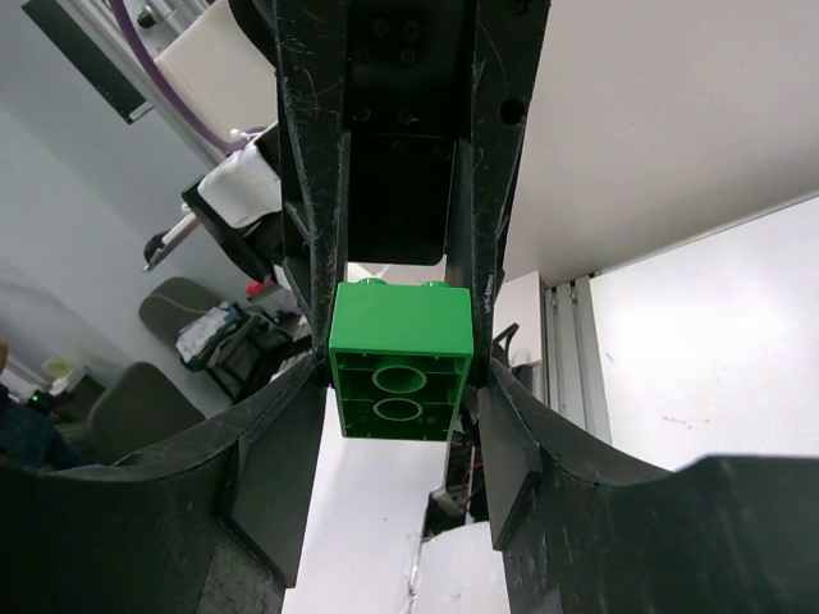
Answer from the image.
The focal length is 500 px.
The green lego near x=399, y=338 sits 0.040 m from the gripper's fingertips.
